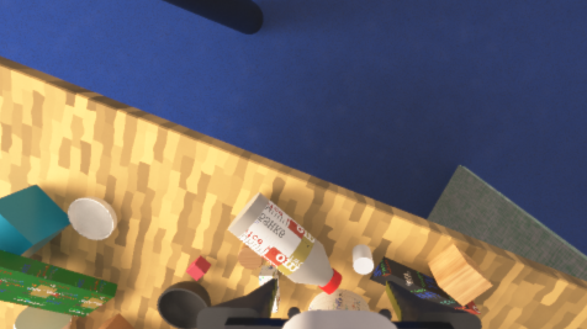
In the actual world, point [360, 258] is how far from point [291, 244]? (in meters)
0.091 m
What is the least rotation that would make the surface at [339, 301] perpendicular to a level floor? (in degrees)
3 degrees
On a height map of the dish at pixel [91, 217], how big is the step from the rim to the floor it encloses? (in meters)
0.008 m
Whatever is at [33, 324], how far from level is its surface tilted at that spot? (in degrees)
90 degrees
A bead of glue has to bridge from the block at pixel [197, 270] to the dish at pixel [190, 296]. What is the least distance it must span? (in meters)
0.012 m
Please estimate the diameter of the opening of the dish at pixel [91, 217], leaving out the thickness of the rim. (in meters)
0.060 m
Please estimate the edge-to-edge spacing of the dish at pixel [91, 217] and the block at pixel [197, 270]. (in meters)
0.114 m
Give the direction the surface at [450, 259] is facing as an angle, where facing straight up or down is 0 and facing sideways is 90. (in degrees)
90 degrees
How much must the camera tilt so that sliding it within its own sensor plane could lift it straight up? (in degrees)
71 degrees
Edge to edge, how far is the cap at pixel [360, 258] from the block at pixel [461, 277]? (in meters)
0.077 m
